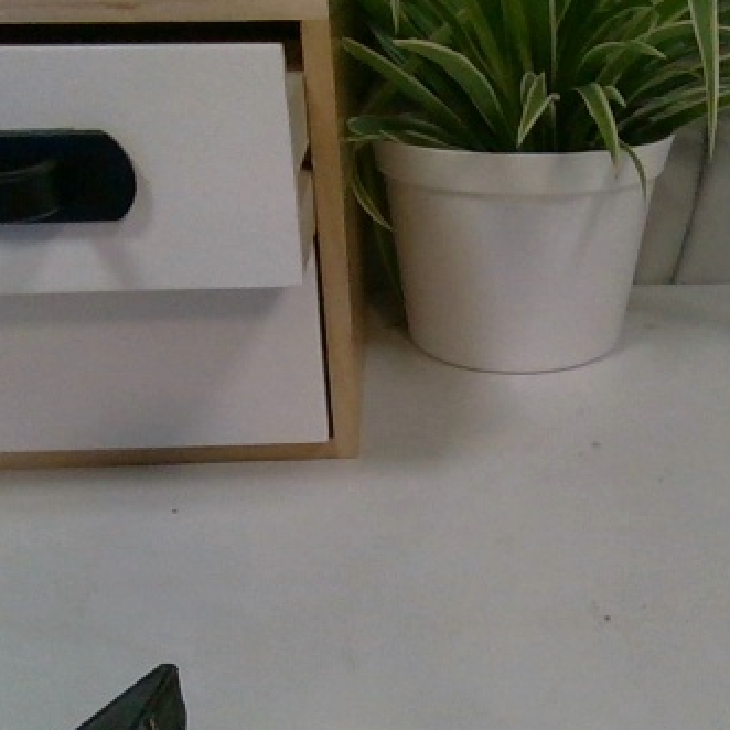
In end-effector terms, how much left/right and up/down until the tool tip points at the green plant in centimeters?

right: 4.2 centimetres, then up: 4.0 centimetres

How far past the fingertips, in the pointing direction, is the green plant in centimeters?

43.0 centimetres

